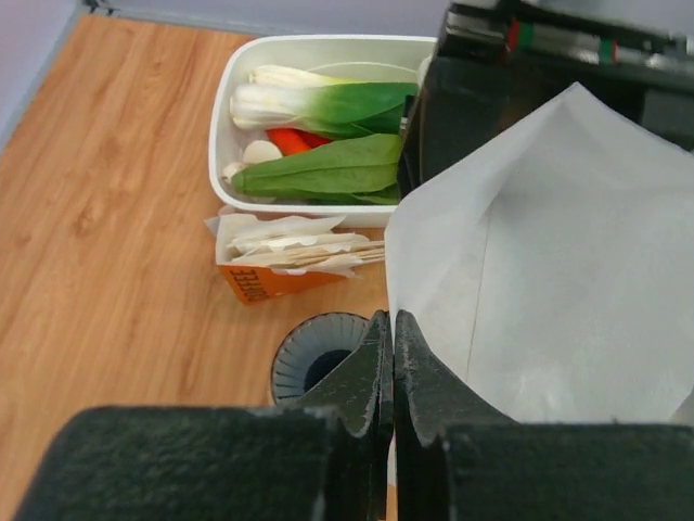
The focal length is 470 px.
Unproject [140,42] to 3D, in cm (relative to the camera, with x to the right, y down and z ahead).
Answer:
(-32.2, -34.1, 77.3)

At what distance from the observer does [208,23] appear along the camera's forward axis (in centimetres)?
82.7

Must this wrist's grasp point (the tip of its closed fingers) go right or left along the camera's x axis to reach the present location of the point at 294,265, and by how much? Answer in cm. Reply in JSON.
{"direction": "left", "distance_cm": 6.7}

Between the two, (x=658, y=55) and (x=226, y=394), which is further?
(x=226, y=394)

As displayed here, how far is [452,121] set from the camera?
137mm

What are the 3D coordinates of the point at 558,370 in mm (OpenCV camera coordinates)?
(58, 30, 123)

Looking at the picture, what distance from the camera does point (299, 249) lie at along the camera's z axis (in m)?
0.488

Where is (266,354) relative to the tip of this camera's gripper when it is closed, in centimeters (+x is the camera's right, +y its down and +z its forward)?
(-10.7, 9.0, 40.7)

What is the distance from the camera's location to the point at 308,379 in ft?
1.289

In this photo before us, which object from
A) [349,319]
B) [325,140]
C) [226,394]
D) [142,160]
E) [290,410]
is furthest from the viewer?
[142,160]

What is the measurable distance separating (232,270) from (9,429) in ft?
1.013

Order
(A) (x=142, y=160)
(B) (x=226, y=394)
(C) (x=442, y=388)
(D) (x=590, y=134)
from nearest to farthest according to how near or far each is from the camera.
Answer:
(C) (x=442, y=388)
(D) (x=590, y=134)
(B) (x=226, y=394)
(A) (x=142, y=160)

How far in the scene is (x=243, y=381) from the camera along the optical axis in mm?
544

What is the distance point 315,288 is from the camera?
58.4 centimetres

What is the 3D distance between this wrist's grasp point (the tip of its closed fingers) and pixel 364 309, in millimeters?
424

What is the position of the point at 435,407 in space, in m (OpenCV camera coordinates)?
(0.014, 0.024, 0.075)

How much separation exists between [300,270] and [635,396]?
0.389 m

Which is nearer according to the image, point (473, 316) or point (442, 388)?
point (442, 388)

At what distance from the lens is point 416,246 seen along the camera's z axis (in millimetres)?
114

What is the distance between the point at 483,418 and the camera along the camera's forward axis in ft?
0.234

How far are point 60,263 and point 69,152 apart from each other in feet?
0.560

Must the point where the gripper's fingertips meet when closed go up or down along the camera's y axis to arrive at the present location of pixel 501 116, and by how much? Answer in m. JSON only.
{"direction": "up", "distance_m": 0.062}

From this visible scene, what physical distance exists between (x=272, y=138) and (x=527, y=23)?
534 mm

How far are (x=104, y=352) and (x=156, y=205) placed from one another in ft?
0.644

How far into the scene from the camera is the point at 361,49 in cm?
66.0

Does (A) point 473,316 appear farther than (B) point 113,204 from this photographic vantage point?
No
